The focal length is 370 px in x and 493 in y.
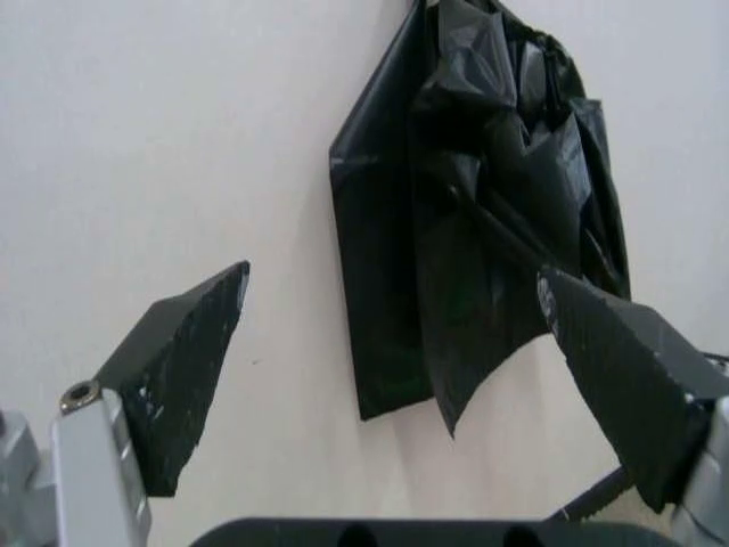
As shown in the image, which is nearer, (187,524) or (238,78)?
(238,78)

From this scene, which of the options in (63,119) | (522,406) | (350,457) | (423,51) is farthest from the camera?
(522,406)

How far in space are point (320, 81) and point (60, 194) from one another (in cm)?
25.3

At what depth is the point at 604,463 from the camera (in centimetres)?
75.8

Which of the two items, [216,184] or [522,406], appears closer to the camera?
[216,184]

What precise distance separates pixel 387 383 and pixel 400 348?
0.124 feet

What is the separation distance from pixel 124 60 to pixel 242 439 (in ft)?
1.056

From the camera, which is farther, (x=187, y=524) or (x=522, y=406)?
(x=522, y=406)

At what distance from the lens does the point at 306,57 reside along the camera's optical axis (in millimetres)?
374

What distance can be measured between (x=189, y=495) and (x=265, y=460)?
0.298 feet

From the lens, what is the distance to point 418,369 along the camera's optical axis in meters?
0.464

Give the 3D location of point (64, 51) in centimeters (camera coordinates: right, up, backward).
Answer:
(-24.8, 14.1, -30.2)

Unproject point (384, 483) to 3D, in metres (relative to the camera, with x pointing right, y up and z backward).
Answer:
(0.033, -0.230, -0.547)

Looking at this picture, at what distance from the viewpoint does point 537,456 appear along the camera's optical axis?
66.9cm

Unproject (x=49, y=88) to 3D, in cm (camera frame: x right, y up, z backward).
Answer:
(-26.2, 11.9, -30.4)

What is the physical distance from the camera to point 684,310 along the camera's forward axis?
29.19 inches

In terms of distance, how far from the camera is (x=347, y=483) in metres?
0.522

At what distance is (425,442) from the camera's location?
56.0 cm

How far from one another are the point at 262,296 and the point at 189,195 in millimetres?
110

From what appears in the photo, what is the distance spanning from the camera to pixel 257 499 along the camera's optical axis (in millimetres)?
471

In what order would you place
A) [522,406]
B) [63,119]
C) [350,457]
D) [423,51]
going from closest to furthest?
1. [63,119]
2. [423,51]
3. [350,457]
4. [522,406]

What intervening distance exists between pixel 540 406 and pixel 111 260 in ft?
2.131

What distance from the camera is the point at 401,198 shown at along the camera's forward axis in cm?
40.5
